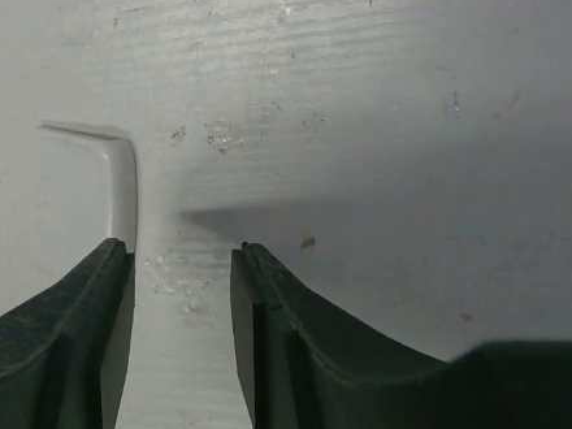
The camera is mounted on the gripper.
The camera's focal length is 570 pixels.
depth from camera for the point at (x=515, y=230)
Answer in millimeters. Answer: The camera is 141 millimeters from the point at (x=515, y=230).
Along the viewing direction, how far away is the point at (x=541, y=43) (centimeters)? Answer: Close to 12.7 centimeters.
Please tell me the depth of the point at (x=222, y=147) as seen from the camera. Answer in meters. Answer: Around 0.151 meters.
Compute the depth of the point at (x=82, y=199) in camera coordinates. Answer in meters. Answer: Close to 0.167 meters.
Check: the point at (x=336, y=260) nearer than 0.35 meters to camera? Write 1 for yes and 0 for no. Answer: 1
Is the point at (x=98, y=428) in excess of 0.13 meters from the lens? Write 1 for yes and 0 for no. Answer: 0
